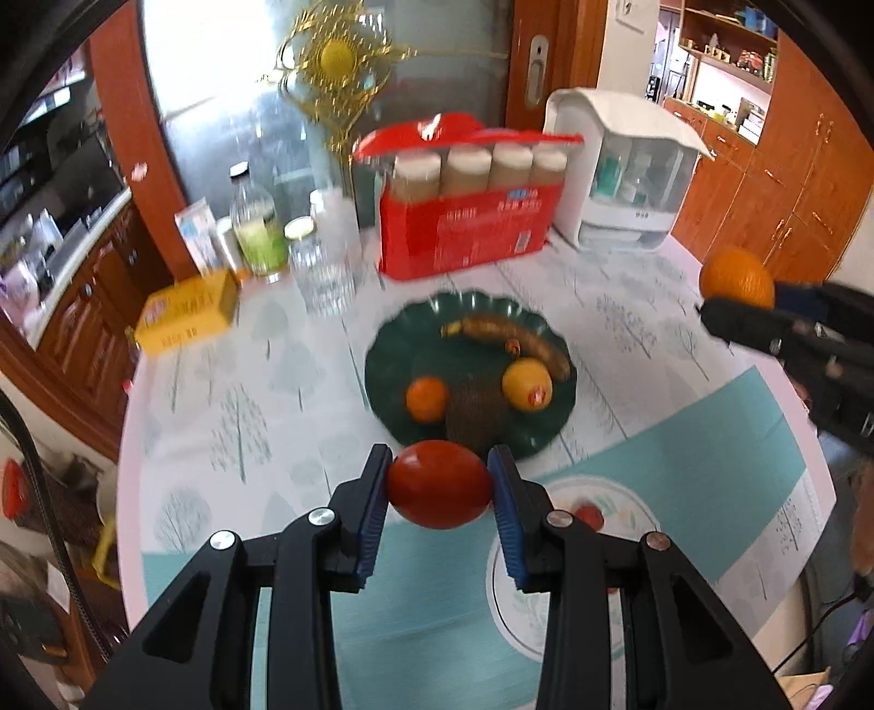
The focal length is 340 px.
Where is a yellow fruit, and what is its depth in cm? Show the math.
Pixel: (526, 383)
Opposite edges: (527, 358), (527, 411)
Size in the image = 411 − 358 = 53 px
Actual size ≈ 5.7 cm
Distance from the camera = focal length × actual size ÷ size in the image = 340 × 5.7 ÷ 53 = 36.6 cm
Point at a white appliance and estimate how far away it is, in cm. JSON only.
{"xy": [629, 176], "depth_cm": 43.4}
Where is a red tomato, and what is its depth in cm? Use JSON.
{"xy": [438, 481], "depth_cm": 9.9}
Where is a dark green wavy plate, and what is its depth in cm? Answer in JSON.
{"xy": [408, 348], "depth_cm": 41.1}
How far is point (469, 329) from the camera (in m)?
0.403
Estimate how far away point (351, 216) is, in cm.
45.9
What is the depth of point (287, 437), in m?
0.351
